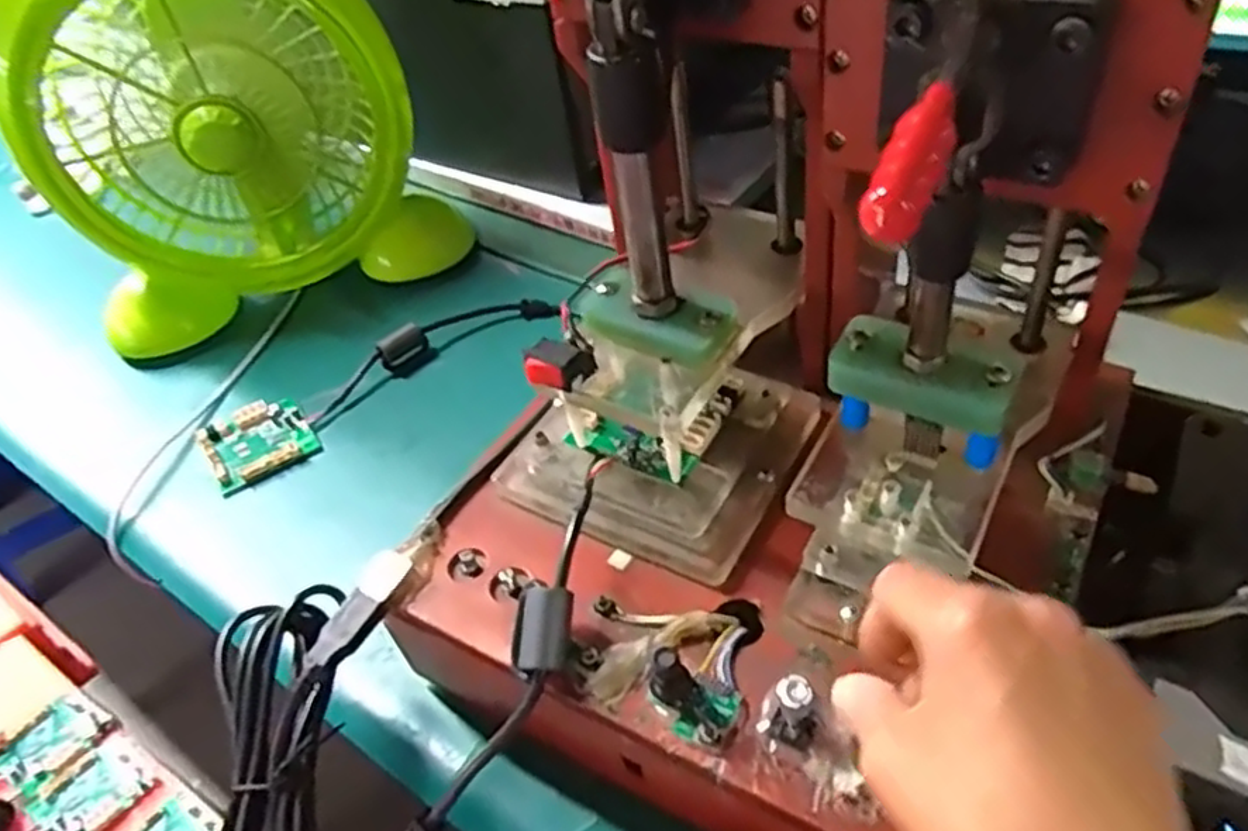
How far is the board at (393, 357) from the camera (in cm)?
54.5
